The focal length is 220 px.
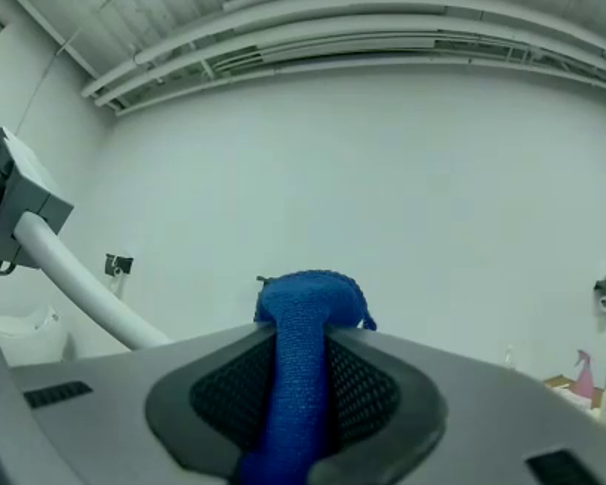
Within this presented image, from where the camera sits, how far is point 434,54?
3.568ft

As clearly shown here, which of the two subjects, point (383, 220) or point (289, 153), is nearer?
point (383, 220)

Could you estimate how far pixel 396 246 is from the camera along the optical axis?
96.2 centimetres

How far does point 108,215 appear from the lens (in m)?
1.484

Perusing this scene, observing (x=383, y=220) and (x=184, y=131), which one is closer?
(x=383, y=220)

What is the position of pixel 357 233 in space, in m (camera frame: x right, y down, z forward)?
(0.253, -0.039, 1.016)

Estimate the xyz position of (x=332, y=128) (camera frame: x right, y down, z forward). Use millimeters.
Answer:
(173, -660, 1187)

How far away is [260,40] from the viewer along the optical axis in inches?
43.42

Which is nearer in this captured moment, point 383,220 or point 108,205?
point 383,220

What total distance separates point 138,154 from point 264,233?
4.819 ft

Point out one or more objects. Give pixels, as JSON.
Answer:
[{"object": "cloth", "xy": [301, 346]}, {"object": "handle", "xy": [85, 288]}]

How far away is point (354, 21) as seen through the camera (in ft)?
3.048

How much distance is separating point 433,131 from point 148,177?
6.428 feet

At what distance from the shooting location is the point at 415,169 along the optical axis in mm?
1023

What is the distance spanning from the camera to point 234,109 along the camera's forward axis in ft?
4.642

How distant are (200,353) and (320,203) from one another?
1.050 meters

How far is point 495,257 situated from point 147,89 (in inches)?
129.31

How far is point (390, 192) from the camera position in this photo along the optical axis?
1.027 meters
